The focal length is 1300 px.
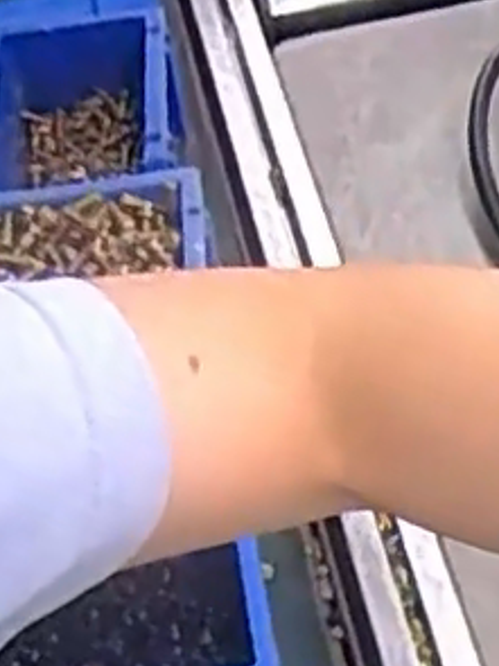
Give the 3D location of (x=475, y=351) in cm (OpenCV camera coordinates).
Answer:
(5.1, 0.4, 29.1)

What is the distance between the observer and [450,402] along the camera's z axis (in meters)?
0.289

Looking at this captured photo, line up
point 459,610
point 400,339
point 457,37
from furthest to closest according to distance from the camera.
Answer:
point 457,37 > point 459,610 > point 400,339

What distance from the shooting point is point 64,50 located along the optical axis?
2.466 ft

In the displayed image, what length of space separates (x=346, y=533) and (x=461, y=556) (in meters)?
0.053

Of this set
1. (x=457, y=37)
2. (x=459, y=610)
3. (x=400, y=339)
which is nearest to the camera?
(x=400, y=339)

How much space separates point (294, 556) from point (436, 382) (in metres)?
0.258

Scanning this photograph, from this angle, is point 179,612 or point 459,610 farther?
point 459,610

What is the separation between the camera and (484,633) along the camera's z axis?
52.8cm

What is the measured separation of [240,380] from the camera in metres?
0.307

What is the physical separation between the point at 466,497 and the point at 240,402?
5.7 centimetres

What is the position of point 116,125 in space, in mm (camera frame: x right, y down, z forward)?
(-75, -116, 751)

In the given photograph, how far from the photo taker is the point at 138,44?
73.2 cm

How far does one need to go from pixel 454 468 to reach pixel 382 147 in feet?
1.634

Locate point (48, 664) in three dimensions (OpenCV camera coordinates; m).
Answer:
(-0.076, 0.125, 0.482)

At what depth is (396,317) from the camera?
0.306 metres

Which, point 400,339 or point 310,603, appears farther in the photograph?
point 310,603

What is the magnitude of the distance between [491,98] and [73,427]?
53.0cm

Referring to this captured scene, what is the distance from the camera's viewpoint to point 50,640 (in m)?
0.487

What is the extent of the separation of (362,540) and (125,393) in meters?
0.297

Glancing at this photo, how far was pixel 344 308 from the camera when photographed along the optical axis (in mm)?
314

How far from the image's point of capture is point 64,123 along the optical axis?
75.1 centimetres
